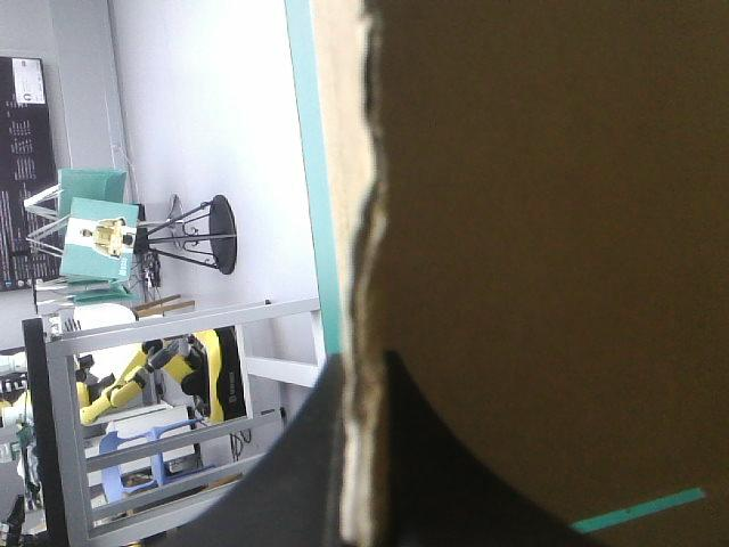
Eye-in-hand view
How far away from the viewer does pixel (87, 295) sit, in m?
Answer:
It's about 3.196 m away.
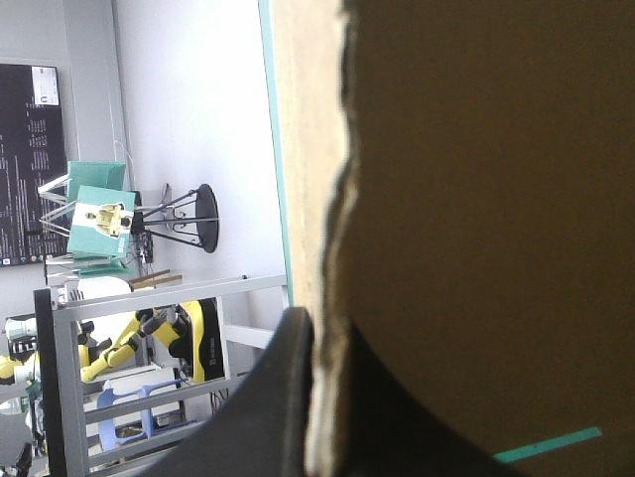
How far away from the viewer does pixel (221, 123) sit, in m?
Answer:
It's about 2.957 m away.
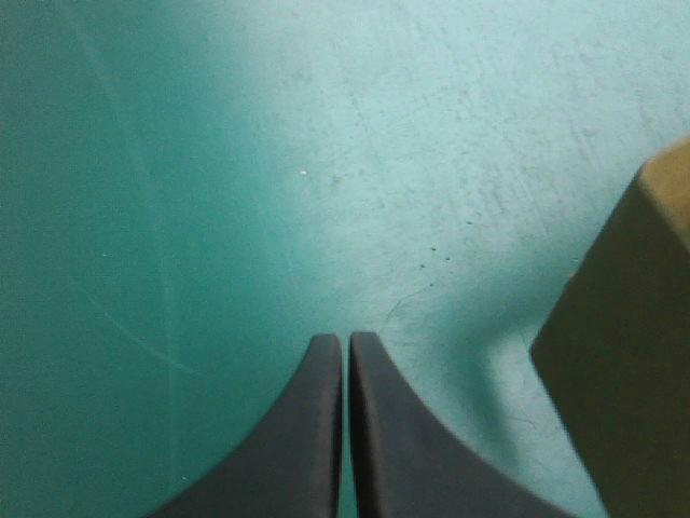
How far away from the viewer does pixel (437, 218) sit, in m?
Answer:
It's about 0.347 m away.
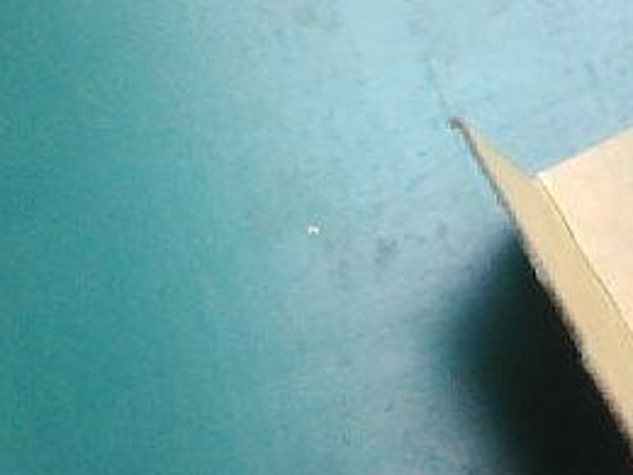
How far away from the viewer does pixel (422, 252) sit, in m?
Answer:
It's about 0.353 m away.
